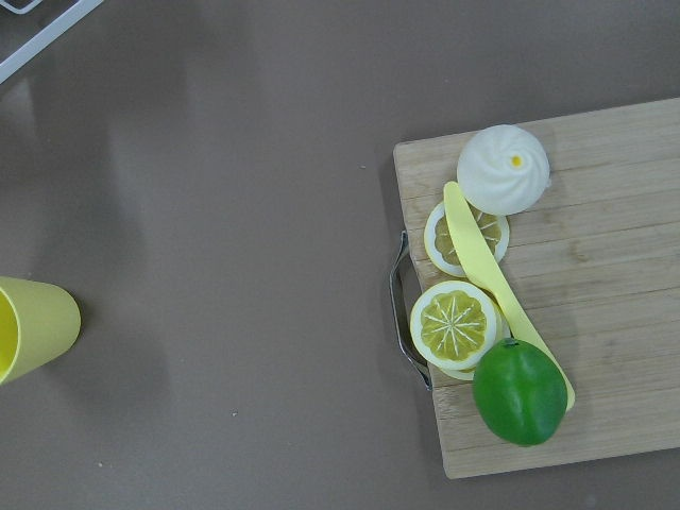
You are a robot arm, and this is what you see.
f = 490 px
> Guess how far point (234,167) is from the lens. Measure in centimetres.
37.0 cm
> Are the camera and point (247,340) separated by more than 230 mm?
yes
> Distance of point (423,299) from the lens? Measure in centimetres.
32.8 cm
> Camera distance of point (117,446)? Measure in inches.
14.4 in
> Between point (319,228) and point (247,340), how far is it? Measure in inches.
3.9 in
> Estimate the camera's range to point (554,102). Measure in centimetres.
36.0 cm
